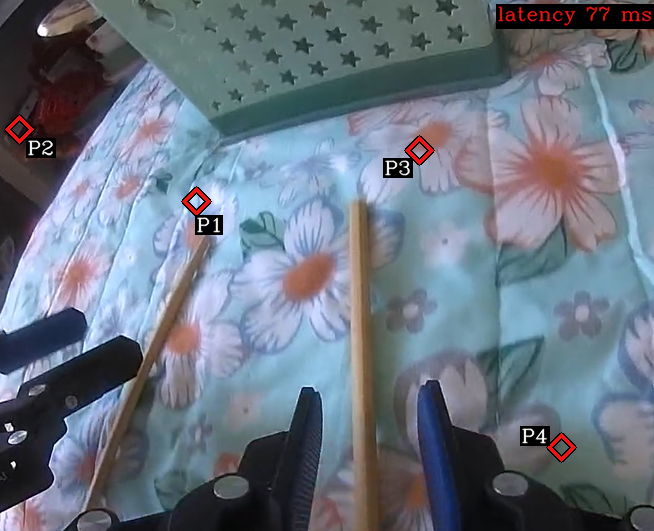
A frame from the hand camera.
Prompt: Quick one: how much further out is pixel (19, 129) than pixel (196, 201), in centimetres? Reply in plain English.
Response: The offset in depth of pixel (19, 129) relative to pixel (196, 201) is 48.2 centimetres.

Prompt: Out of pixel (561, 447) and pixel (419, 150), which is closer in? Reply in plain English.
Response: In the depth comparison of pixel (561, 447) and pixel (419, 150), the closer one is pixel (561, 447).

